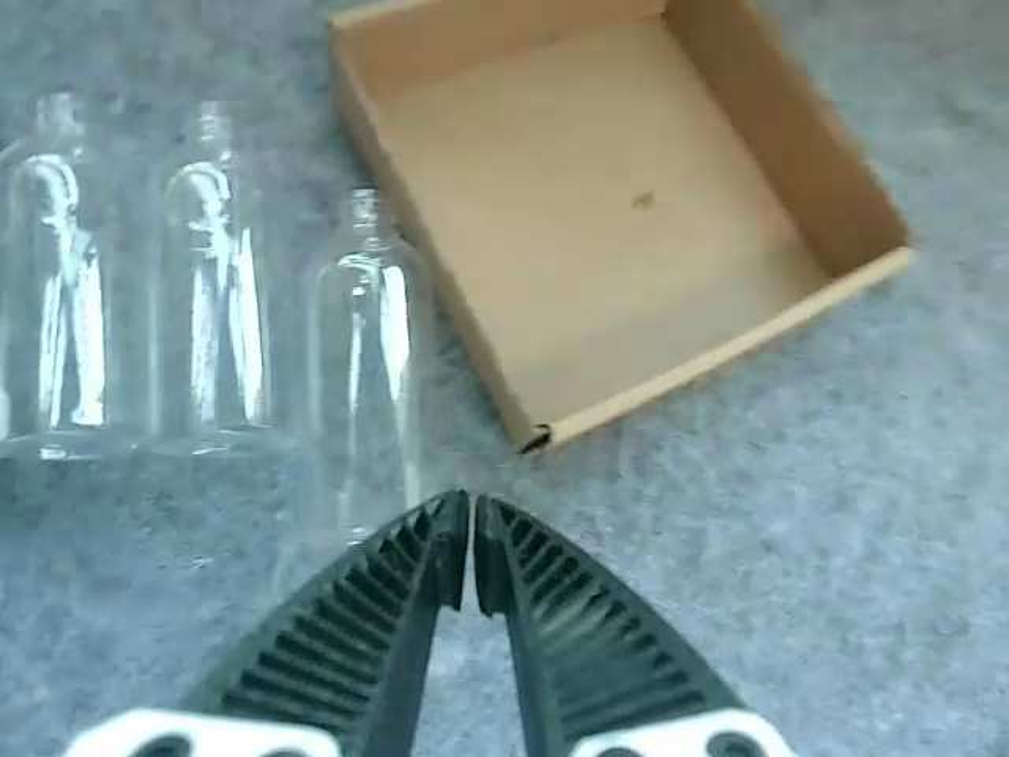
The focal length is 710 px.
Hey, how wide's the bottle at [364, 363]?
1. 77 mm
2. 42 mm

2

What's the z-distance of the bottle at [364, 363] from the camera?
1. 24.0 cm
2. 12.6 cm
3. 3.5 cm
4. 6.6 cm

1

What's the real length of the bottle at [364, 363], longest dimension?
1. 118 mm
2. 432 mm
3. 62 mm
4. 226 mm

1

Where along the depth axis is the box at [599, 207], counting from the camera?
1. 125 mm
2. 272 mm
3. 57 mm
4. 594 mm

2

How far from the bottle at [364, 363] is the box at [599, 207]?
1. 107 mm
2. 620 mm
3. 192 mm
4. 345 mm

1

